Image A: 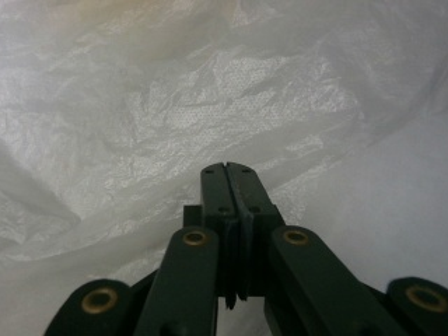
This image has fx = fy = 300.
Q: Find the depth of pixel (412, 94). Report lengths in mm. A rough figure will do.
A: Estimated at 129 mm.
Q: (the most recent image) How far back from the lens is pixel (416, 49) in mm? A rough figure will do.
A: That's 139 mm.
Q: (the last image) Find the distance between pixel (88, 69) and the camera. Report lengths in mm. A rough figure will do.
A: Roughly 158 mm from the viewpoint.
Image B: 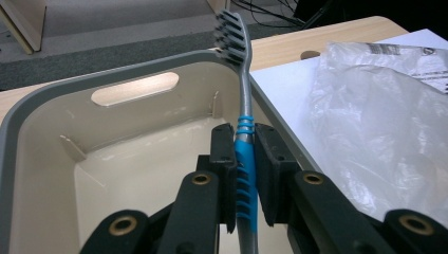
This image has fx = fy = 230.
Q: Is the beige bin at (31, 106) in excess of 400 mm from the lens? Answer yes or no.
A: No.
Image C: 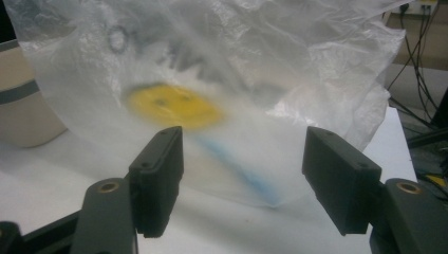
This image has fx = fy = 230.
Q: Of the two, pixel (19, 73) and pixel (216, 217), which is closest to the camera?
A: Closer: pixel (216, 217)
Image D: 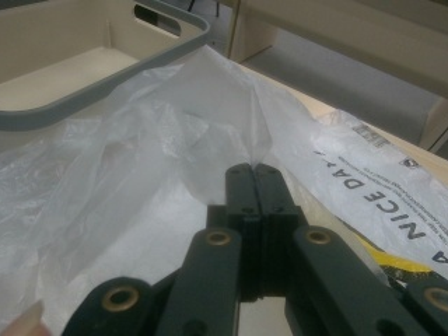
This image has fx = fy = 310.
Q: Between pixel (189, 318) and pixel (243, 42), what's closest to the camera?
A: The nearer one is pixel (189, 318).
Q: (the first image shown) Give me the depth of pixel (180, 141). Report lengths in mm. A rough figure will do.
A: Somewhere near 131 mm.
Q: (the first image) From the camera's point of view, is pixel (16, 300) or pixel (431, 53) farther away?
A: That's pixel (431, 53).
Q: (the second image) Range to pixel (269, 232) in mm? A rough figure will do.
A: Approximately 210 mm.
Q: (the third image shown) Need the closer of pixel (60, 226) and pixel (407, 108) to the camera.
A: That's pixel (60, 226).
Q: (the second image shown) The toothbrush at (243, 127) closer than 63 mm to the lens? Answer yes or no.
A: No.
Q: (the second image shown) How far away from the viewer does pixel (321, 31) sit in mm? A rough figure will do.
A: Maybe 462 mm.
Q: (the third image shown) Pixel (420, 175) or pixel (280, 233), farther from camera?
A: Pixel (420, 175), it's more distant.
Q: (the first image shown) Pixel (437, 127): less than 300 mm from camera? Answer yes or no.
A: Yes.
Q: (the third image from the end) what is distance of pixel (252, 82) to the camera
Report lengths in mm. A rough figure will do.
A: Maybe 202 mm.
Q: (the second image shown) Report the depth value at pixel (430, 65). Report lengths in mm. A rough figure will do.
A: Somewhere near 279 mm.
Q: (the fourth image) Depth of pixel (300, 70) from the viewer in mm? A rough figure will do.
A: It's roughly 2083 mm from the lens.
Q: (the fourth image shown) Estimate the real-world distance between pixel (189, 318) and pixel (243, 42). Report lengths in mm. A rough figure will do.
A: Estimated: 2042 mm.
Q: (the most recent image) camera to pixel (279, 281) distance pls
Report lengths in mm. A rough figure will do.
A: Somewhere near 80 mm.
